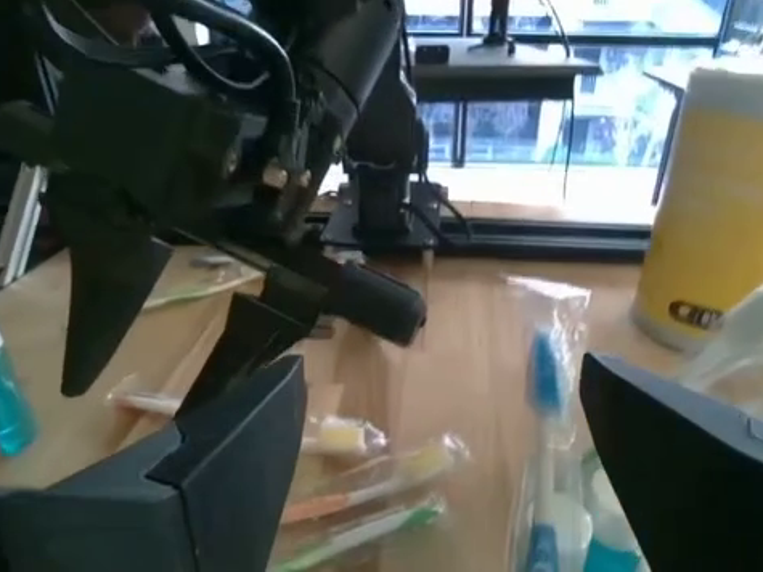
Operator: Tell me the gap between the fingertips and the toothbrush at column 416, row 516.
(A) 319 mm (B) 200 mm (C) 126 mm (D) 79 mm
Robot: B
